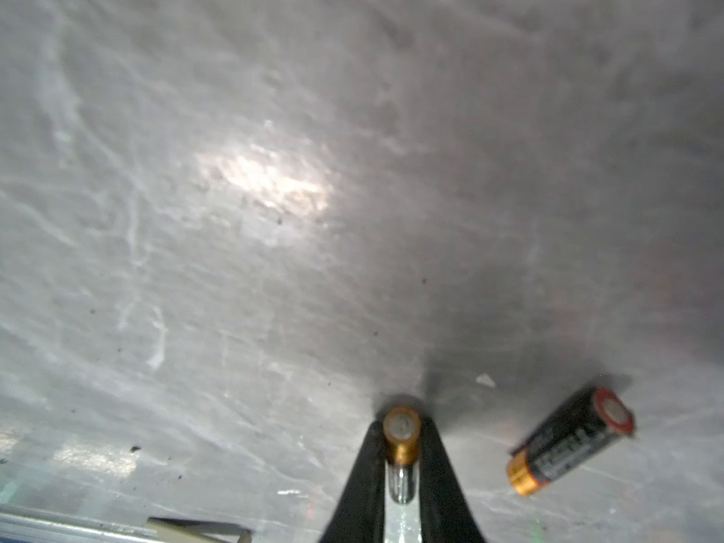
In camera coordinates, the point at 625,484 has a depth of 9.9 centimetres.
From where the picture was taken, the point at 141,503 is about 18.0 centimetres away.
The point at 141,503 lies at a distance from the point at 650,424 of about 23.3 centimetres.
